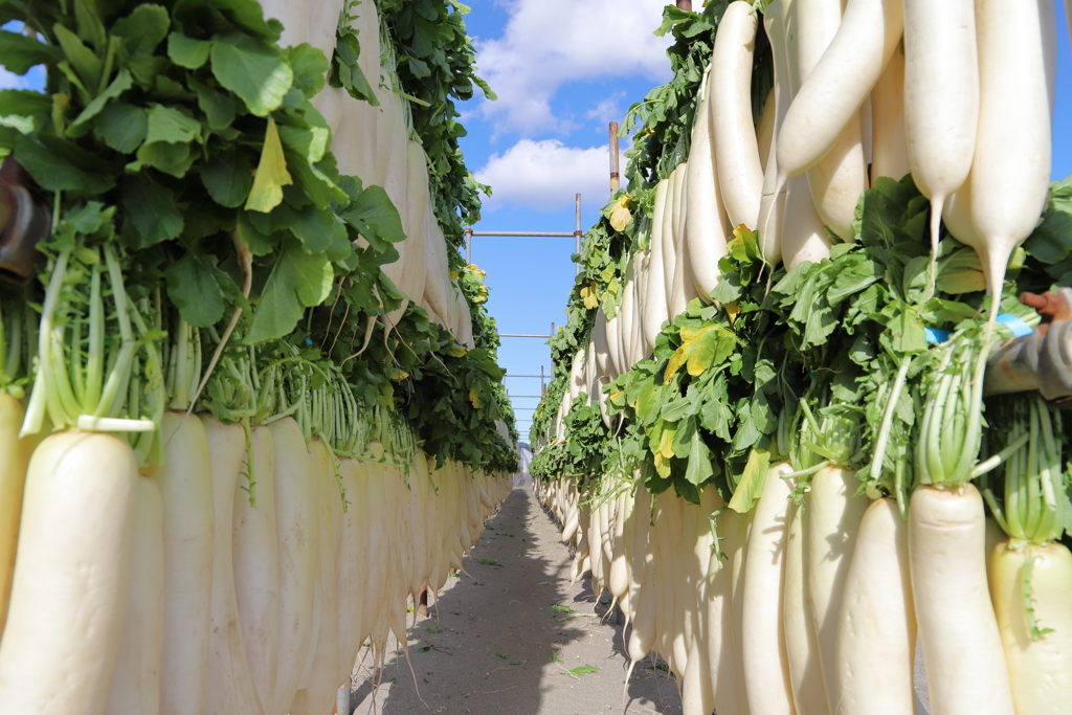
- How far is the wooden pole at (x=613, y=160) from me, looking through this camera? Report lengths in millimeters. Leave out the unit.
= 4488
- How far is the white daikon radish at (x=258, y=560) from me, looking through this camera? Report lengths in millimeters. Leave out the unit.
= 1237
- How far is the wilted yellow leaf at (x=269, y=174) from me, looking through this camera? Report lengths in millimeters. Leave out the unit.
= 992
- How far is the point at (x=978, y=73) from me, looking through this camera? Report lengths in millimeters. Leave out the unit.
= 1167
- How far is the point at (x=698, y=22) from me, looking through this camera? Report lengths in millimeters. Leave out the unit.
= 1852
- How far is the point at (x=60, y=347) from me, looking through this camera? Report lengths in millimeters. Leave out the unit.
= 981
